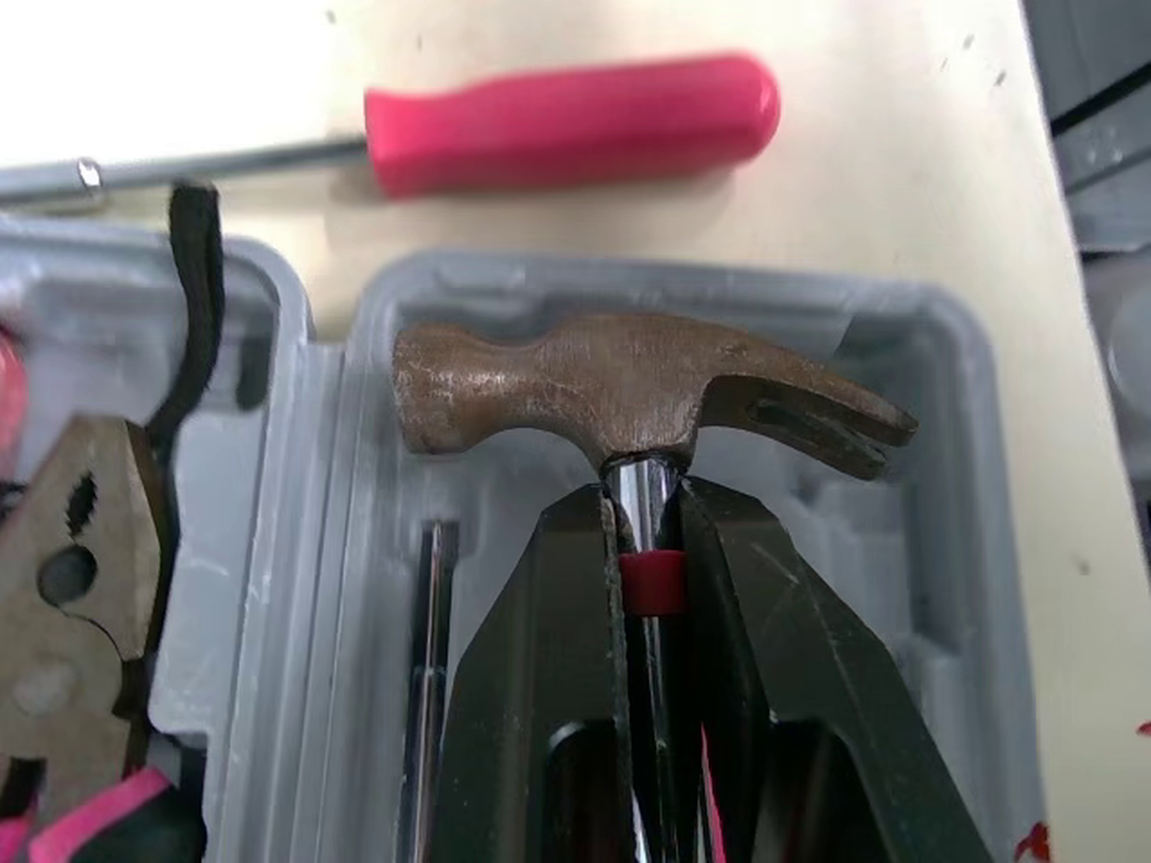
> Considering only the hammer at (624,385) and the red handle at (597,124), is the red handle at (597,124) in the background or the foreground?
The background.
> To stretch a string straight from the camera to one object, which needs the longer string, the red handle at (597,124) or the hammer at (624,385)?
The red handle.
